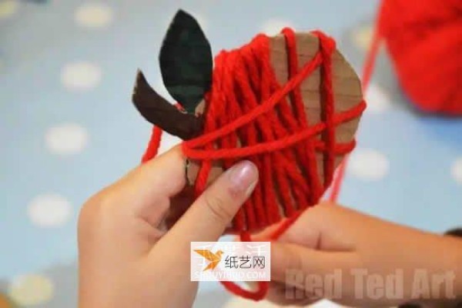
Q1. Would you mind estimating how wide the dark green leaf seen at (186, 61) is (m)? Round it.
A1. 0.02 m.

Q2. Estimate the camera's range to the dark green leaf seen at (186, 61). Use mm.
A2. 415 mm.

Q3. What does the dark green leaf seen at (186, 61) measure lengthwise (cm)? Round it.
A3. 4 cm.

